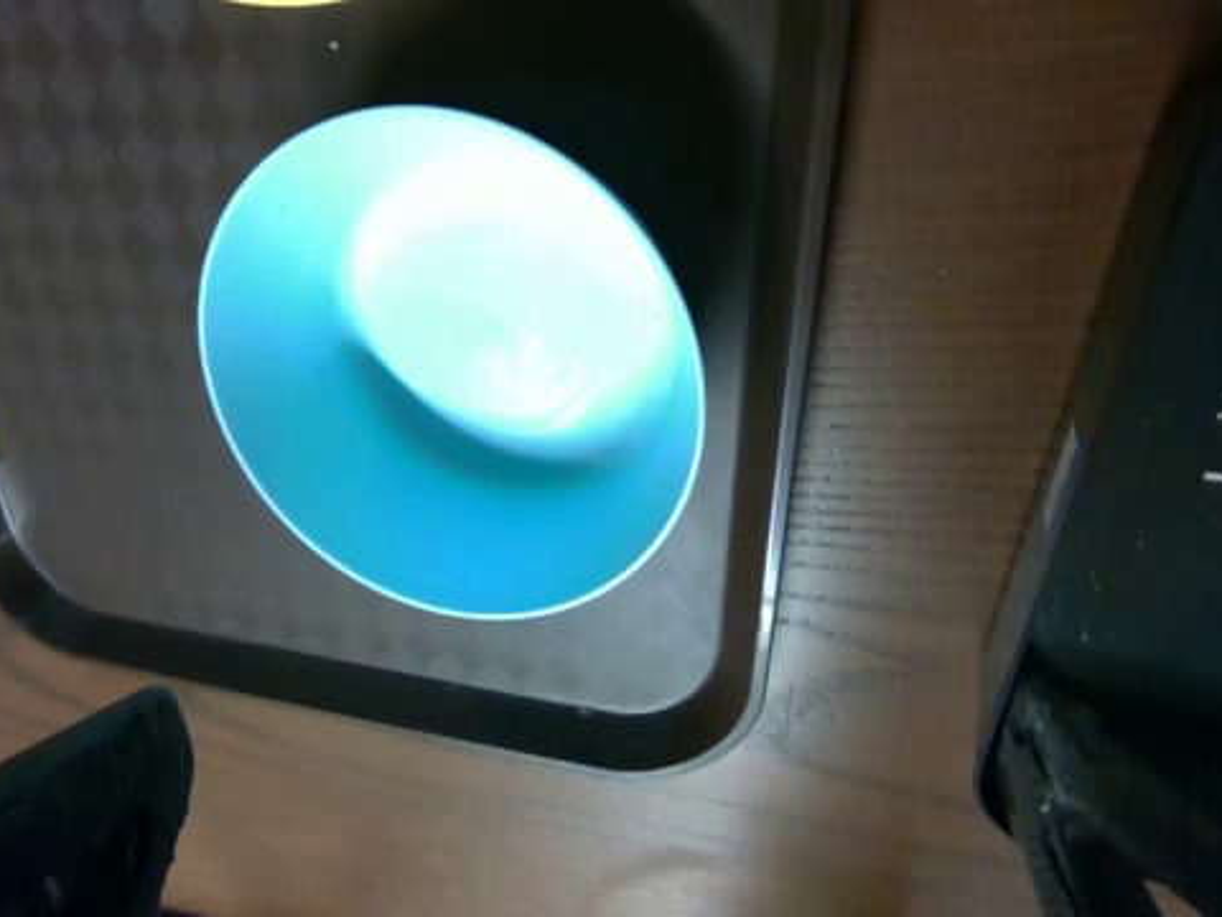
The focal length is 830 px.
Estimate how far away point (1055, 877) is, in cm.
8.2
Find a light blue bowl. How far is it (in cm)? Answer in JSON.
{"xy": [487, 518], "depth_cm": 22.9}
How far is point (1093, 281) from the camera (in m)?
0.18
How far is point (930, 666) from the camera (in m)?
0.24
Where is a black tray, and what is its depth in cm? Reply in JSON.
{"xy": [131, 100], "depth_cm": 22.2}
